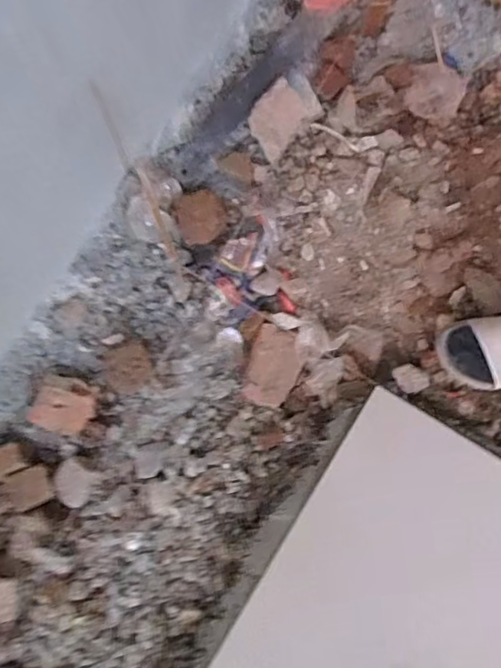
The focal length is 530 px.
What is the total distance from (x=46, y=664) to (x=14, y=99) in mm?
798

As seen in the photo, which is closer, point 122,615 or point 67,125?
point 67,125

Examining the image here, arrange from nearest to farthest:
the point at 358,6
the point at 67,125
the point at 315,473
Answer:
the point at 67,125, the point at 315,473, the point at 358,6

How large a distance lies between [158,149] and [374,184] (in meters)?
0.385

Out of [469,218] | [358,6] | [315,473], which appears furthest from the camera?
[358,6]

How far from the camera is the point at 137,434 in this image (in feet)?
2.921

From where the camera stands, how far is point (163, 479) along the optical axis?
85.4cm

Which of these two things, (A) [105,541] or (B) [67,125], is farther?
(A) [105,541]

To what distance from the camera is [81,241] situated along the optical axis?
88.4 centimetres

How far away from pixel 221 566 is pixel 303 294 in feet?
1.477

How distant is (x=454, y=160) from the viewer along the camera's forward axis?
3.052 feet

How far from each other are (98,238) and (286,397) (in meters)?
0.417

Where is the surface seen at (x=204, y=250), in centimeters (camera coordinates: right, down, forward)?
(-8.2, -14.7, 94.5)

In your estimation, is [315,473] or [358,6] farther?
[358,6]

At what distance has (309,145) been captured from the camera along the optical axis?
3.177 ft

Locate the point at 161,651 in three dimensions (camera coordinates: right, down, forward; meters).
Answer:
(-0.134, 0.476, 0.799)

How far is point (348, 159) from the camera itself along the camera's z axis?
0.935 m

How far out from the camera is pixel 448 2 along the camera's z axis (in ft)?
3.169

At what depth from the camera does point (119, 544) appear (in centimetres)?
85.3

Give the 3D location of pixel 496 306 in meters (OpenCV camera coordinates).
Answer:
(0.393, -0.045, 0.854)

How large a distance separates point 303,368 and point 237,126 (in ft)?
1.537

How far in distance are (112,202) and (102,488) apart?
0.478 metres

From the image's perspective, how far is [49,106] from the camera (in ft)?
2.144
